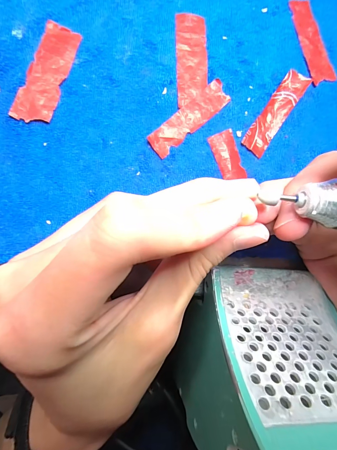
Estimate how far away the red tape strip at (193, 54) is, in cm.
16.1
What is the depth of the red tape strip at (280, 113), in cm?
16.8
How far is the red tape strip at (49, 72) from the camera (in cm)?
14.6
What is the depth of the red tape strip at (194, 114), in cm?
16.0
